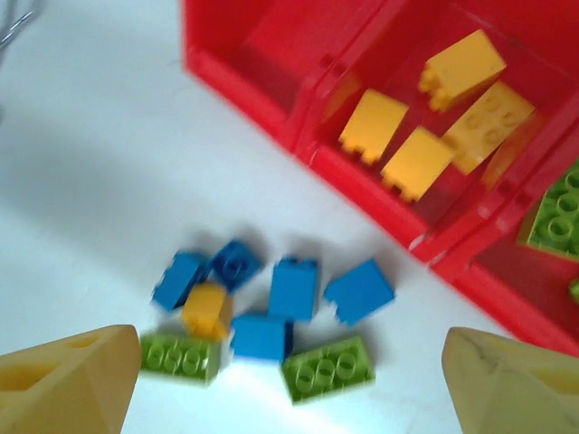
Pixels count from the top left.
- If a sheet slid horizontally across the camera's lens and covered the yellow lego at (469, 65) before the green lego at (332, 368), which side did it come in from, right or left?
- Right.
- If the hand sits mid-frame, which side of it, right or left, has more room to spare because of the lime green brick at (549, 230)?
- Left.
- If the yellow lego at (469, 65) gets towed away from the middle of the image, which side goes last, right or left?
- Left.
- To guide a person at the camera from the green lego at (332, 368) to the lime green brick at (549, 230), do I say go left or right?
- Right.
